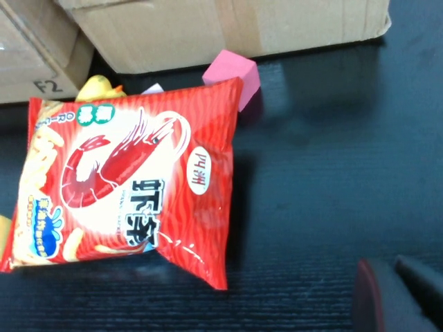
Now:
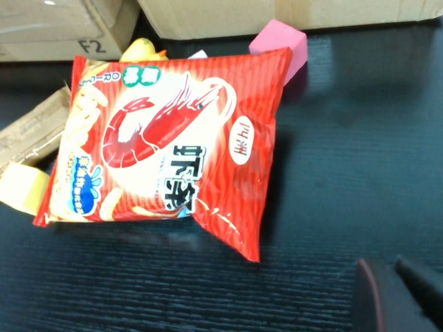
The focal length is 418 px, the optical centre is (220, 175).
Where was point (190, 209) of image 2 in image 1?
[152, 243]
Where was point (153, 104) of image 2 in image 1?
[109, 142]
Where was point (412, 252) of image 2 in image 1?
hidden
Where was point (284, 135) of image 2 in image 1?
[245, 161]
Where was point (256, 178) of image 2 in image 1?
[217, 206]
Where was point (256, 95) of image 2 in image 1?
[210, 125]
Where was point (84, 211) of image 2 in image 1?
[48, 254]
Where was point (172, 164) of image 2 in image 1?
[131, 200]
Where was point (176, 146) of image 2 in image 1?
[134, 182]
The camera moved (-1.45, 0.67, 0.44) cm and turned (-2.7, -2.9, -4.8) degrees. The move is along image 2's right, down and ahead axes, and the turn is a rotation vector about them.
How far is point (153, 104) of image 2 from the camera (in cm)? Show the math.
Same point in image 1: (109, 142)
Lens distortion: small
Without the rotation = (109, 142) rotated by (2.7, 2.9, 4.8) degrees = (135, 114)
Shift in x = 135 − 153 = -18 px
Pixels from centre = 135 − 220 = -85 px
Depth = (focal length × move right − pixels from centre × move ahead) ÷ shift = (418 × (-1.45) − (-85) × 0.44) ÷ (-18) = (-606.1 − (-37.4)) ÷ (-18) = -568.7 ÷ (-18) = 31.6 cm
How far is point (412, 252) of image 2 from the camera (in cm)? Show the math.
Same point in image 1: hidden, so can't triangulate
Depth by eye ≈ 30.3 cm
